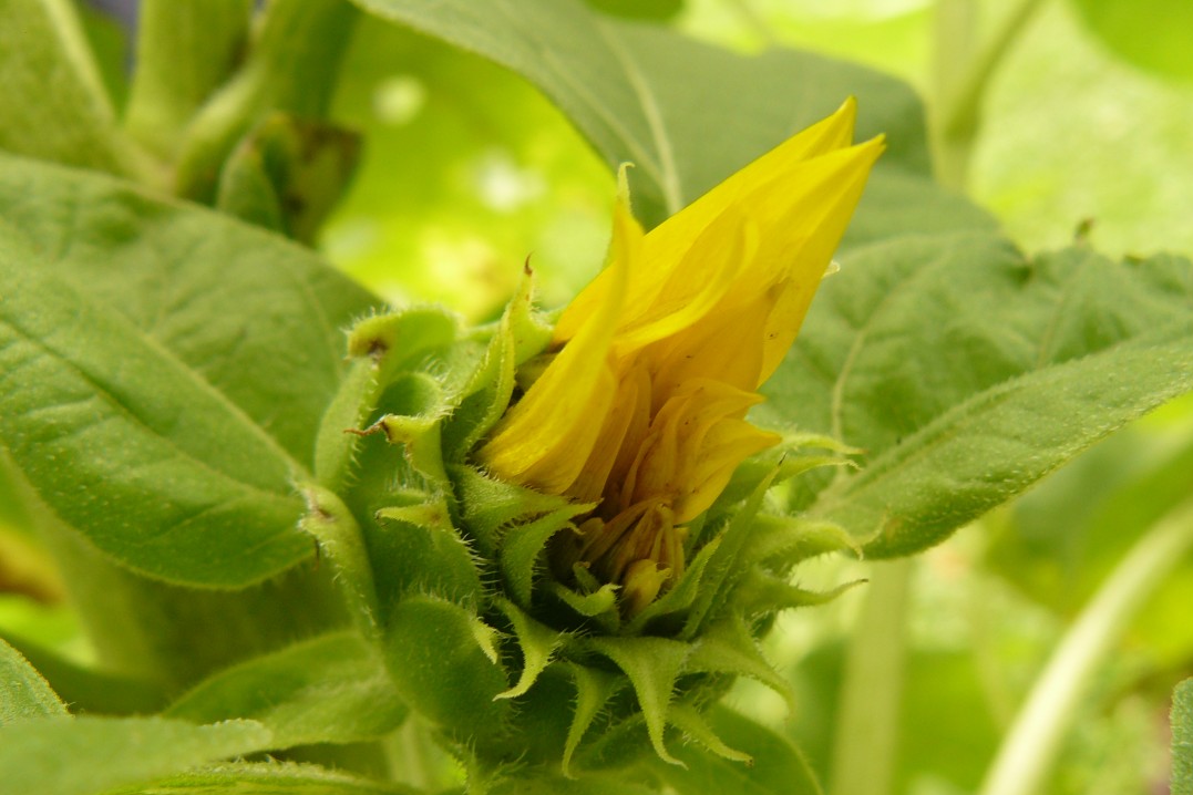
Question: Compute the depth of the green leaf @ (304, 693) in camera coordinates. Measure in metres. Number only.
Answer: 0.176

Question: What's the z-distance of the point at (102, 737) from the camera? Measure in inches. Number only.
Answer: 5.0

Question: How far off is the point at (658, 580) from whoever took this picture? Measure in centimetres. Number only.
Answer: 15.6

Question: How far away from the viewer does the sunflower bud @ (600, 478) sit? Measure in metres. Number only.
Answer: 0.155

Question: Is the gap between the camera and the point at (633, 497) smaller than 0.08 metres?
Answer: no

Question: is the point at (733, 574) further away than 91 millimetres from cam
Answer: yes

